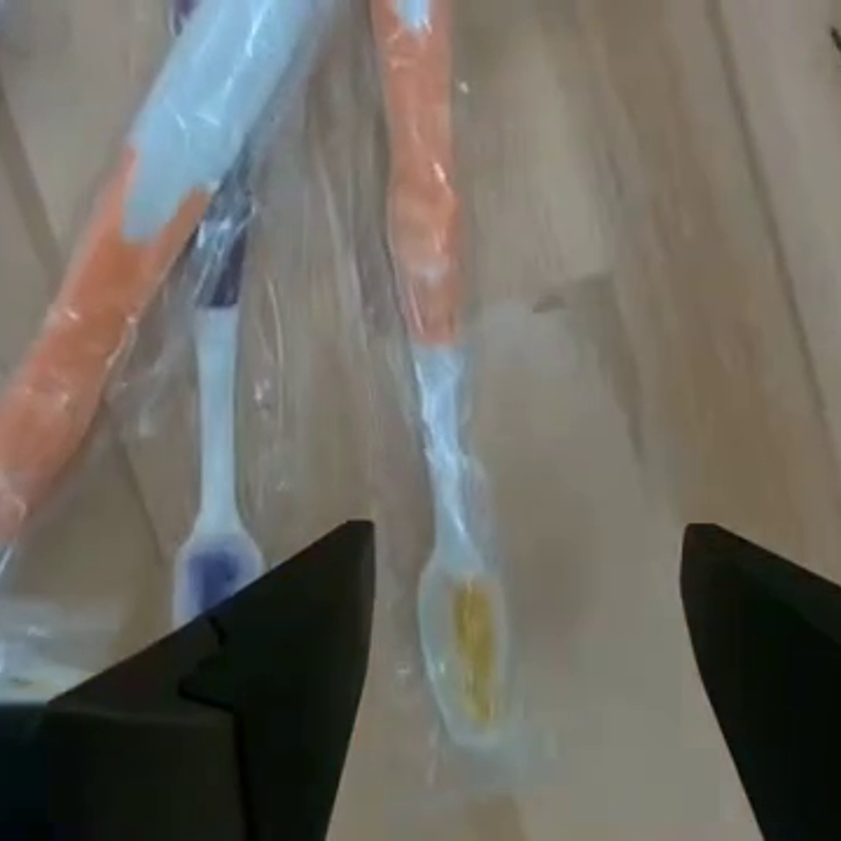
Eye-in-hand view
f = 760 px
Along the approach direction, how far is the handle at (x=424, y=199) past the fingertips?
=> The handle at (x=424, y=199): 3.5 centimeters.
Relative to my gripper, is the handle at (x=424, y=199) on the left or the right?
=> It's left for the handle at (x=424, y=199).
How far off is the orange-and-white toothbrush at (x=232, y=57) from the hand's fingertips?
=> Roughly 8.2 centimeters.
